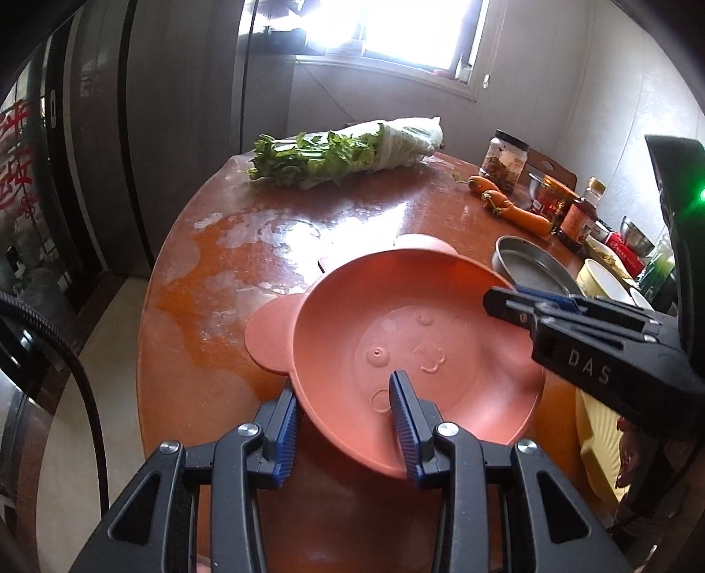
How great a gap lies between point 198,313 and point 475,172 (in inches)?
27.51

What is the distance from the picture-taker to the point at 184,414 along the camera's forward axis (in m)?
0.108

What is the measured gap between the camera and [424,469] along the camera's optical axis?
2.60 inches

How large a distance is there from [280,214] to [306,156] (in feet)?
0.252

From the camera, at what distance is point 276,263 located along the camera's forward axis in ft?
0.639

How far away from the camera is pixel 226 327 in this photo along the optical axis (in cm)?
14.8

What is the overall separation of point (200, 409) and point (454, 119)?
1.529 meters

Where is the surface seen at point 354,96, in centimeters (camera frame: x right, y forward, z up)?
(2.2, 102.8, 103.7)

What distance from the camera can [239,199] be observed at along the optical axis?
0.842 ft

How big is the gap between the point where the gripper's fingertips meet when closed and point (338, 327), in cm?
2.9

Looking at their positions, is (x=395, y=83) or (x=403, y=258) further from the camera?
(x=395, y=83)

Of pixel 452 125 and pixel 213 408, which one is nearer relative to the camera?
pixel 213 408

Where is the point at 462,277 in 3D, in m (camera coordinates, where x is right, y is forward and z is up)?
(0.078, 0.174, 0.021)

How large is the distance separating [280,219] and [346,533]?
0.243m

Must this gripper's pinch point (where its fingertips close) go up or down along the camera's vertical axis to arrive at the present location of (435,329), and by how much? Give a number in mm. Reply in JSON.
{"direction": "up", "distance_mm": 21}

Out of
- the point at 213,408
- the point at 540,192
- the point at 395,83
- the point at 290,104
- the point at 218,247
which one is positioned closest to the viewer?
the point at 213,408

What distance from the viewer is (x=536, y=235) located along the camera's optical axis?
366 millimetres

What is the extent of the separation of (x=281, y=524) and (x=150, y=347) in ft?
0.389

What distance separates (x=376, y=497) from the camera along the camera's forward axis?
0.328 feet

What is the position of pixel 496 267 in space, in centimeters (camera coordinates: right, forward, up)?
(13.8, 22.6, 3.8)

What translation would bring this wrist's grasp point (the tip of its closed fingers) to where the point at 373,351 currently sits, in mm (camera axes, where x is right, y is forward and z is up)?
(13, 16, 11)

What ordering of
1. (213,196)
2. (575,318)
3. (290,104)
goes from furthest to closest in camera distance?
(290,104) → (213,196) → (575,318)

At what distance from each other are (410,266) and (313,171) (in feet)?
0.551

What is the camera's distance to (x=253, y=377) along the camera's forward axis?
0.428 ft

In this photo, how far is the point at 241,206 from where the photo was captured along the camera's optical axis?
0.245m

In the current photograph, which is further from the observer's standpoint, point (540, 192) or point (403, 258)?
point (540, 192)

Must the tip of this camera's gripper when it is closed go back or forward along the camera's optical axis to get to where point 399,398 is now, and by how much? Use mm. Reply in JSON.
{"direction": "back", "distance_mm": 30}
